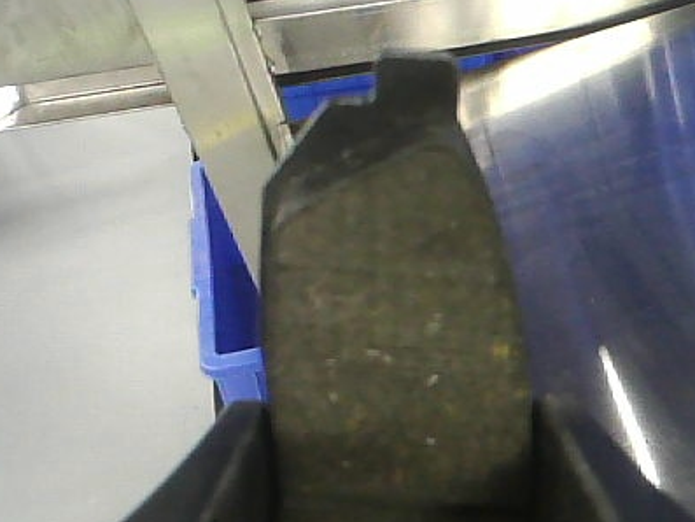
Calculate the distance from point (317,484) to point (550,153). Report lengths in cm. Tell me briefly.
~40.6 cm
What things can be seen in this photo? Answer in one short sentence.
A dark brownish item with a black top, dark gripper fingers, blue plastic and shiny steel surfaces and framework are in view.
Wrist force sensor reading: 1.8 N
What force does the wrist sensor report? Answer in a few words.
1.8 N
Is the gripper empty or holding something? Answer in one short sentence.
The gripper is holding something.
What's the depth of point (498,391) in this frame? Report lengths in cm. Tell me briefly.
Roughly 11.0 cm from the viewpoint.
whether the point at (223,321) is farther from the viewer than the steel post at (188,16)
yes
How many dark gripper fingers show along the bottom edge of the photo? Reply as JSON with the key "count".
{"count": 2}
